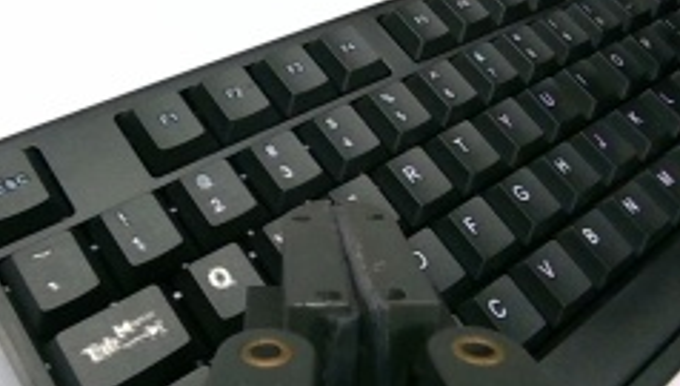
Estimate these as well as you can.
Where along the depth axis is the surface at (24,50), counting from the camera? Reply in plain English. Somewhere near 16.8 cm.
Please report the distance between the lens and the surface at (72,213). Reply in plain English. Depth: 12.9 cm.
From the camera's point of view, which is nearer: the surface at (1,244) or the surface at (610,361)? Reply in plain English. Should be the surface at (1,244).
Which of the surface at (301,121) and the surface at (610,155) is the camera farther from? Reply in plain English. It's the surface at (610,155).
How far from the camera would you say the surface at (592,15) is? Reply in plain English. 21.7 cm.
